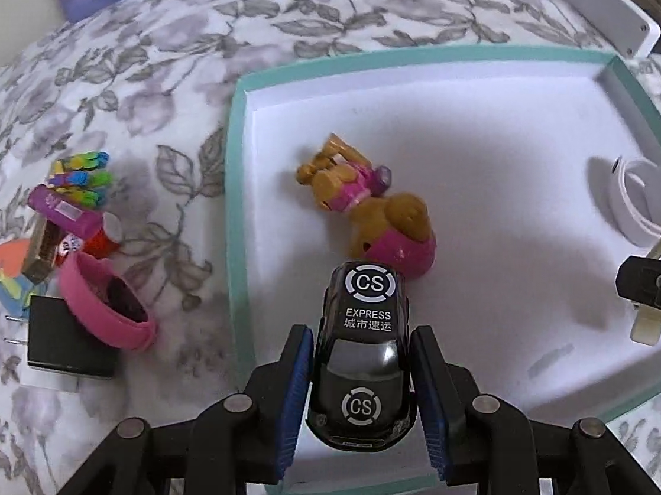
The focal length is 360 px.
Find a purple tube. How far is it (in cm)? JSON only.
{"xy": [83, 221], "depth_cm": 16.5}
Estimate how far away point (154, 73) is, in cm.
24.8
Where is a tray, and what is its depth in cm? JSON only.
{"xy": [519, 302], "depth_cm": 16.8}
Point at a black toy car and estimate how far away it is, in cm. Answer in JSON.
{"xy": [362, 406], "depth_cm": 9.9}
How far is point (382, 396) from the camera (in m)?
0.100
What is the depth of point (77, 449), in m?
0.142
